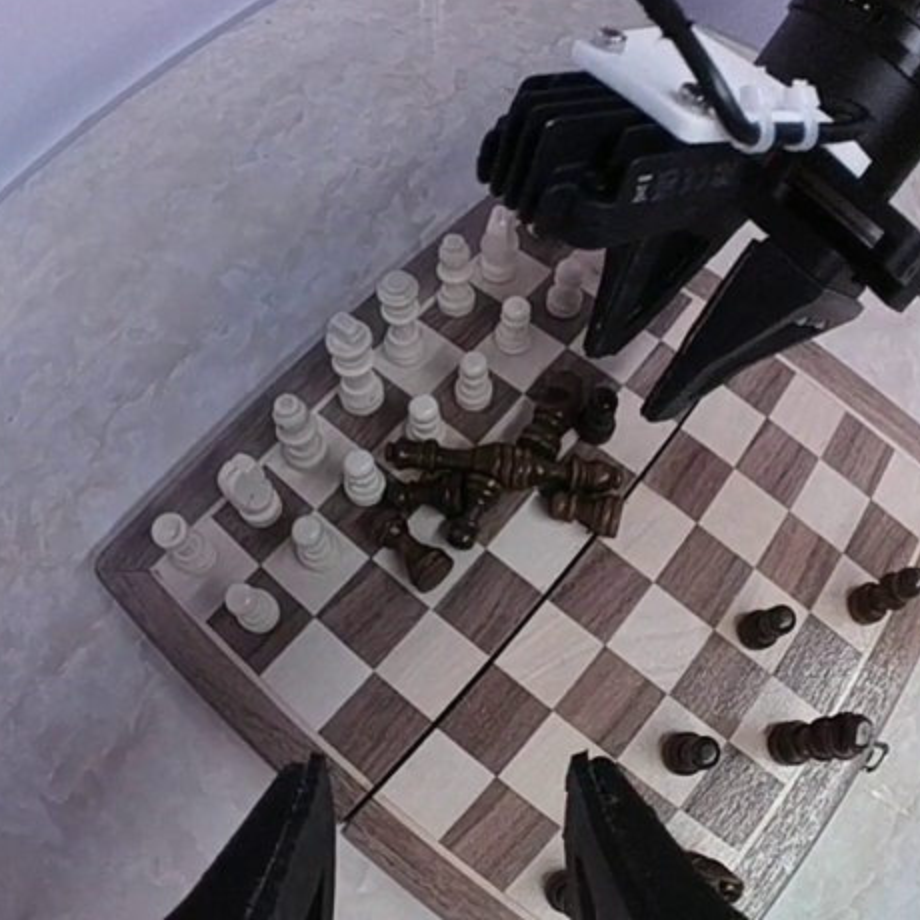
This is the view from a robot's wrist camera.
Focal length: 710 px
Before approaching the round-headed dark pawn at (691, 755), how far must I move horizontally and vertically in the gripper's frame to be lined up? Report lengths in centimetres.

right: 8.6 cm, then down: 10.5 cm

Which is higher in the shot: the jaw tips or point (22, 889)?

the jaw tips

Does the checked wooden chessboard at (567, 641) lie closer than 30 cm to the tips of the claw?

yep

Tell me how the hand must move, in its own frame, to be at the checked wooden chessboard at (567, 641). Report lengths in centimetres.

right: 4.6 cm, then down: 8.6 cm, then forward: 12.7 cm

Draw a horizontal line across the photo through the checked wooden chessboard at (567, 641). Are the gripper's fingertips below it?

yep

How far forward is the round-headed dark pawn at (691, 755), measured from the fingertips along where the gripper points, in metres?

around 0.084 m

